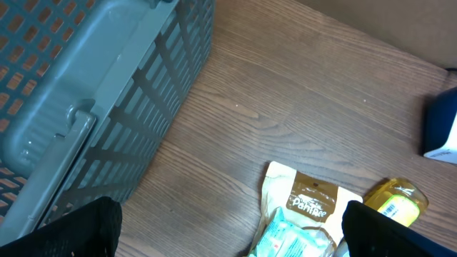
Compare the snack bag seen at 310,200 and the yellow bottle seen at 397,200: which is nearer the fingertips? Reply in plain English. The nearer one: the snack bag.
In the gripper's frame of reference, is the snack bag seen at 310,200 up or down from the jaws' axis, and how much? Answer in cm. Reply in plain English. Move the gripper 18.1 cm down.
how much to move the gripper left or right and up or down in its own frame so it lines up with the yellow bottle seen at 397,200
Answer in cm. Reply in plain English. Shift 26.0 cm right and 18.3 cm down.
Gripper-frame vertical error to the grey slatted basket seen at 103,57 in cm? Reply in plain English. You need 0.5 cm up.
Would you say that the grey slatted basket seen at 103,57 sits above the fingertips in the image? Yes.
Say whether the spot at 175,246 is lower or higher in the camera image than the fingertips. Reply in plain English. In the camera image, the spot at 175,246 appears lower than the fingertips.
